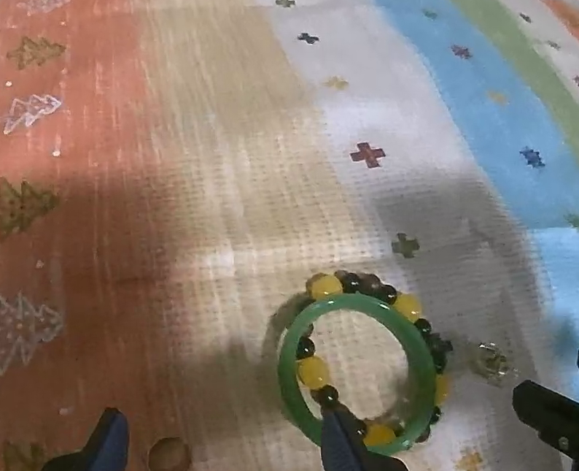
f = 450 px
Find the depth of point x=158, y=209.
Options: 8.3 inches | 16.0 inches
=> 8.3 inches
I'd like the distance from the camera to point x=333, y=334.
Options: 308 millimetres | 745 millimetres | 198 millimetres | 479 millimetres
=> 198 millimetres
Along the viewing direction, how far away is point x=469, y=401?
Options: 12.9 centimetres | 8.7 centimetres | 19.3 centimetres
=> 19.3 centimetres
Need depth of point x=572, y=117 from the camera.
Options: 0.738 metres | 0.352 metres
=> 0.352 metres
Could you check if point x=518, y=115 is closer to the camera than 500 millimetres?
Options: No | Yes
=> Yes
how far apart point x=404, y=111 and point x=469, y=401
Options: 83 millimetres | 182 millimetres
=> 182 millimetres
